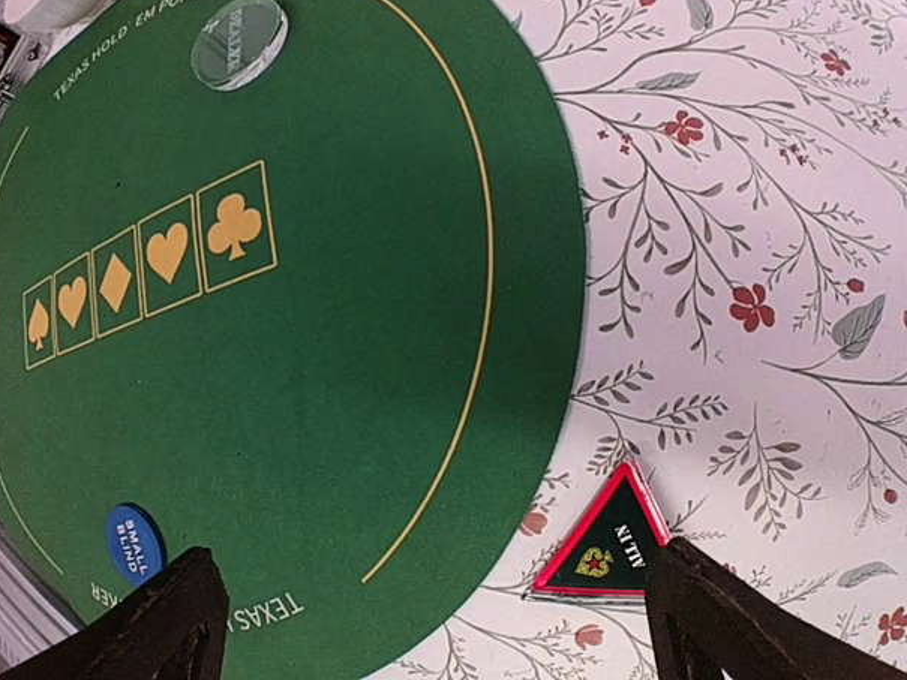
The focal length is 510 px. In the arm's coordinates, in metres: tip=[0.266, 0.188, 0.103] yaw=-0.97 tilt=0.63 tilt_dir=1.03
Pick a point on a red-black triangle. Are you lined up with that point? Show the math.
Red-black triangle: pixel (603, 542)
Where the gripper would land, going straight down: (507, 486)
Error right in the image ≈ 0.037 m
Error up in the image ≈ -0.023 m
Image right, in the arm's axes = (cos(yaw), sin(yaw)) = (cos(-0.97), sin(-0.97)) = (0.565, -0.825)
Image up, in the arm's axes = (-sin(yaw), cos(yaw)) = (0.825, 0.565)
Move = error right * image right + error up * image up = 0.037 * (0.565, -0.825) + (-0.023) * (0.825, 0.565) = (0.002, -0.044) m
Goal = tip + move = (0.266, 0.188) + (0.002, -0.044) = (0.268, 0.144) m
Distance to move = sqrt(0.002^2 + (-0.044)^2) = 0.044 m
Lined up (within 0.02 m)? 0.044 >= 0.02, so no
